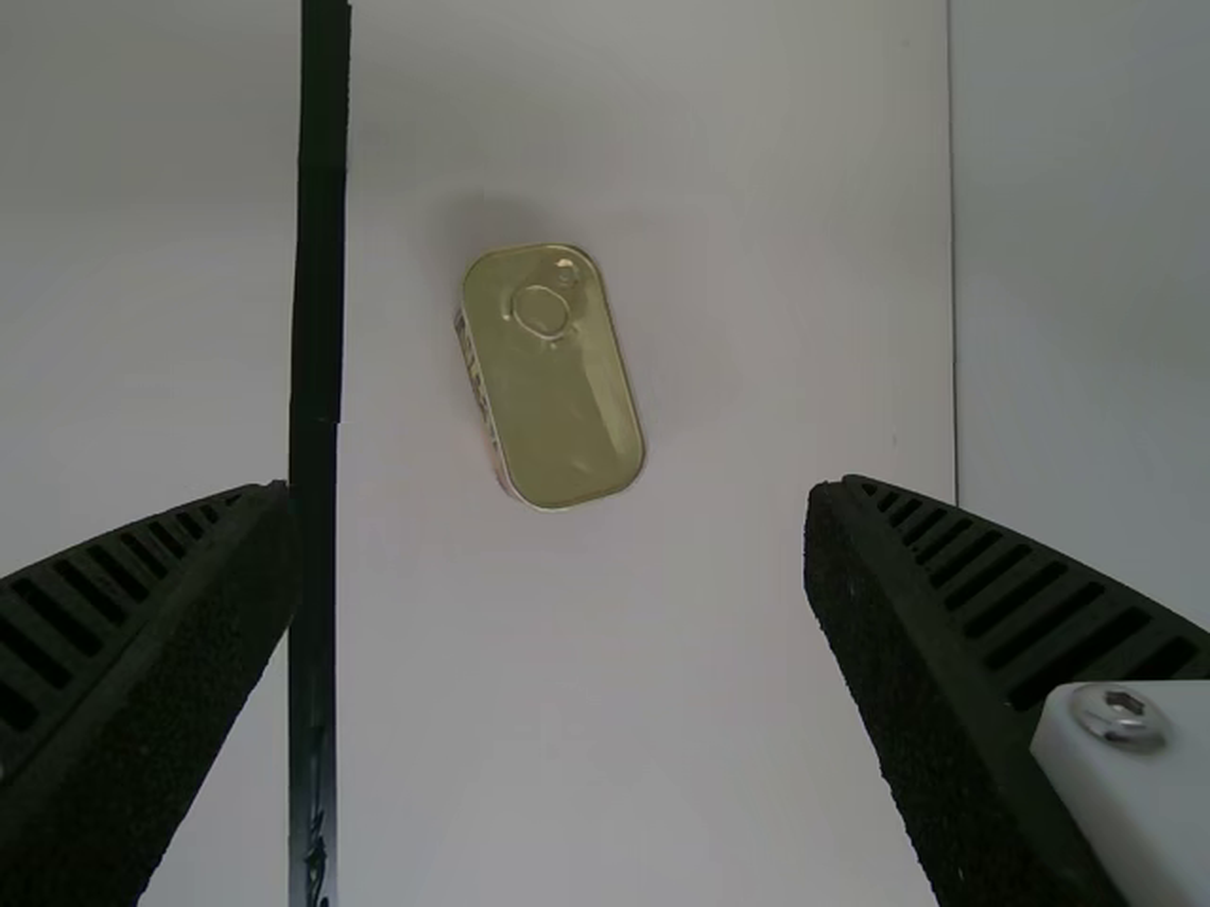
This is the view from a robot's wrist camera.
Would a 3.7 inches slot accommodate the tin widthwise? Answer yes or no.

Yes

